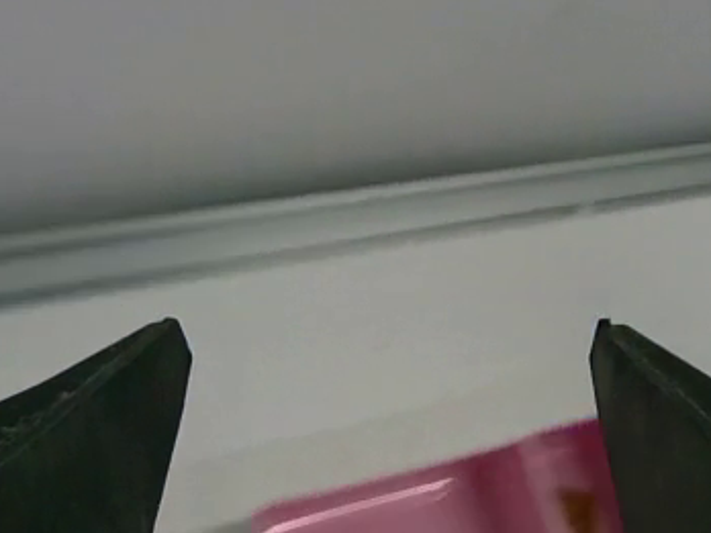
Question: Estimate how far pixel column 470, row 266 lies from pixel column 101, row 358 in the physical scene. (Unit: cm)
Answer: 44.5 centimeters

Question: What's the camera's distance to pixel column 82, row 127? (Unit: cm)
Answer: 44.3 centimeters

Question: Does the camera see pixel column 9, row 29 at a greater distance than pixel column 86, row 241?
Answer: no

Question: How far is pixel column 82, row 127 away from pixel column 9, row 29? (Unit: cm)
Answer: 7.9 centimeters

